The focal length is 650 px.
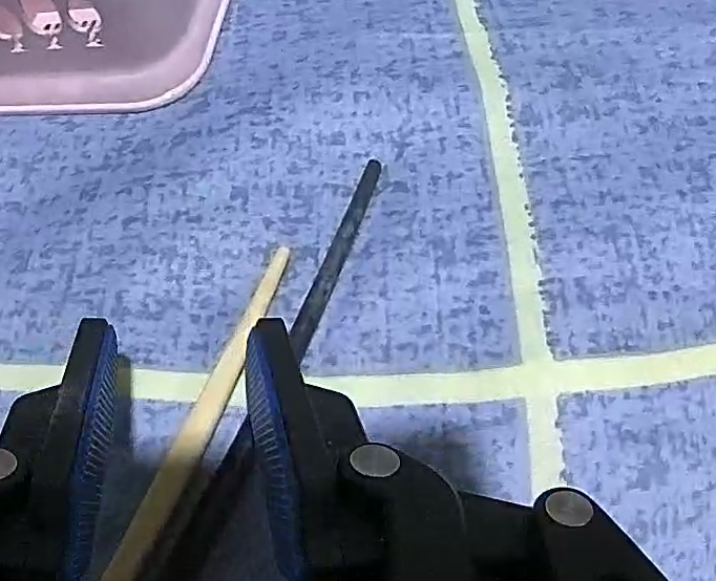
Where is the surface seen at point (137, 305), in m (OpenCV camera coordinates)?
(-0.051, 0.004, 0.144)

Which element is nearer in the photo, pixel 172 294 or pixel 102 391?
pixel 102 391

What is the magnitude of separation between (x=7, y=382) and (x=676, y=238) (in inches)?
6.43

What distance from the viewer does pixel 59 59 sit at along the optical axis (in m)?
0.17

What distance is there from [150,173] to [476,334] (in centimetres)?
9.3

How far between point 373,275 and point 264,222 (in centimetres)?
3.0

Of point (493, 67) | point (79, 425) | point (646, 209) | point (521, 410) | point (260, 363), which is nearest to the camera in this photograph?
point (79, 425)

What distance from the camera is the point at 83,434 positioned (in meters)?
0.09

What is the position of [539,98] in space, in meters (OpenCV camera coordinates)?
(0.052, -0.050, 0.169)

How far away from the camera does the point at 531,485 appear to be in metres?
0.12

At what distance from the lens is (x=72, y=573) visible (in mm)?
68

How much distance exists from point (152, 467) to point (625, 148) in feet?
0.45

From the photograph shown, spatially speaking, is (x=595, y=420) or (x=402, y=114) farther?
(x=402, y=114)

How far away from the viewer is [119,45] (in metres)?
0.17

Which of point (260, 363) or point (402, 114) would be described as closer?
point (260, 363)

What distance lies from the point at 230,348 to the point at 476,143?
0.08 meters

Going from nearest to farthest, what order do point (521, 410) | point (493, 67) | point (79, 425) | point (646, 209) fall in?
point (79, 425) < point (521, 410) < point (646, 209) < point (493, 67)

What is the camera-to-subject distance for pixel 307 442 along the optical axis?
0.294ft

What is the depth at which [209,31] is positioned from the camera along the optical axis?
0.622ft

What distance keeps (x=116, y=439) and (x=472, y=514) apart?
81 millimetres

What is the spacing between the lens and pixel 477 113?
16.8 centimetres

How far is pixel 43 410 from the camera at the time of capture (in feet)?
0.29

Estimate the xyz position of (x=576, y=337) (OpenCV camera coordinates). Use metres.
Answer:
(0.049, 0.011, 0.137)
